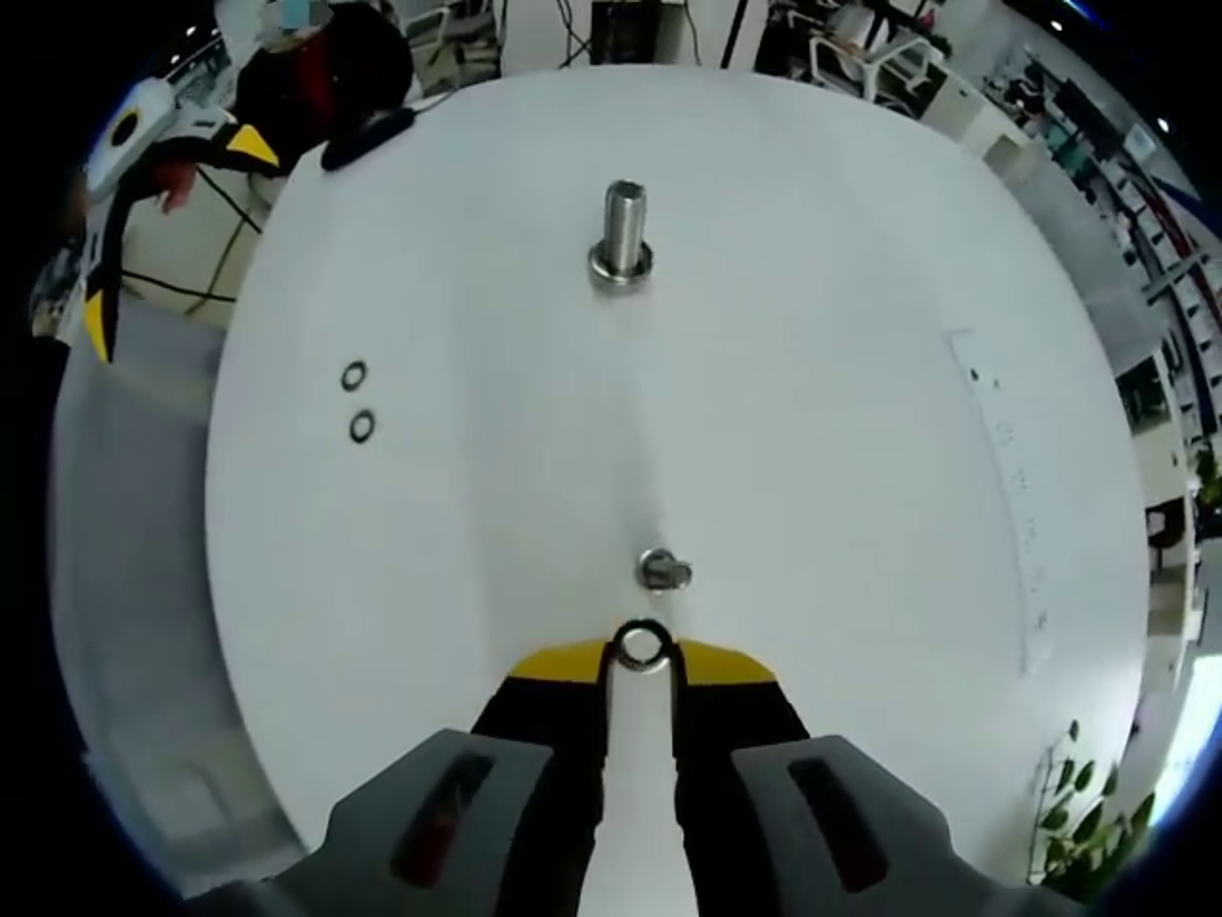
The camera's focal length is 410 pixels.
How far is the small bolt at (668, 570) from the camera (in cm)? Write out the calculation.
Physical size ≈ 2.5 cm
Edge pixels: (636, 570), (690, 570)
Apparent size = 690 - 636 = 54 px
Depth = focal length * physical size / apparent size = 410 * 2.5 / 54 = 19.0 cm
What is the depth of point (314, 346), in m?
0.200
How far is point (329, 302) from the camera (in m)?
0.208
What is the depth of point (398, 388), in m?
0.196
